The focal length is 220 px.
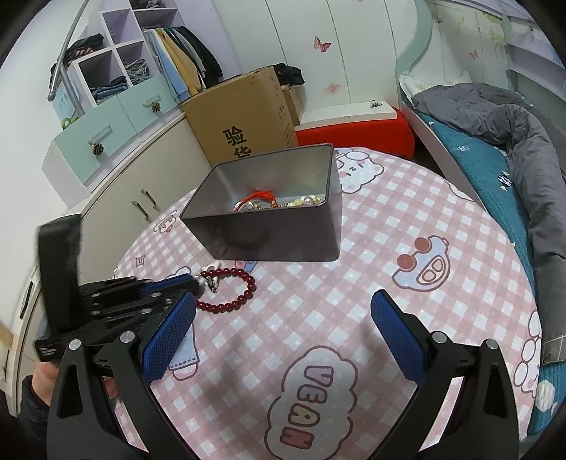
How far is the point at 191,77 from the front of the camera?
0.965 metres

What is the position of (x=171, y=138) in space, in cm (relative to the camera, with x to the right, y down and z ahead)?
(-53.7, -44.8, 89.4)

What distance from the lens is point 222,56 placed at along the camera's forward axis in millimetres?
1147

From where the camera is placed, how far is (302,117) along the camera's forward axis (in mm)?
1379

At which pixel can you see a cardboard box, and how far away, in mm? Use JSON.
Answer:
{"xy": [241, 117], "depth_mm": 926}

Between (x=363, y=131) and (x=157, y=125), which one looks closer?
(x=157, y=125)

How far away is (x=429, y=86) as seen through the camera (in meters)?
0.988

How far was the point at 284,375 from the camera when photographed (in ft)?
0.450

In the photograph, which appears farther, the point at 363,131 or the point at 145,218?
the point at 363,131

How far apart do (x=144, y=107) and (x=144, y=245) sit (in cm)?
92.7

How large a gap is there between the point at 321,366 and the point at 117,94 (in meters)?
1.191

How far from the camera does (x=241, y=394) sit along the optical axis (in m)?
0.133

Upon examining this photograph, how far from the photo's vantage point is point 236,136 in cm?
101.0

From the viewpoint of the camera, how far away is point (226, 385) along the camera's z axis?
0.140m

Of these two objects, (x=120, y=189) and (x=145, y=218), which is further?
(x=145, y=218)

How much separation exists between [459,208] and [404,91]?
4.678 feet

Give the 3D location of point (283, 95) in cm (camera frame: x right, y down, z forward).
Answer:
(0.8, -78.0, 109.0)

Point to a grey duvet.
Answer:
(513, 134)

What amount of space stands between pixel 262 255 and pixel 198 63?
145.6cm
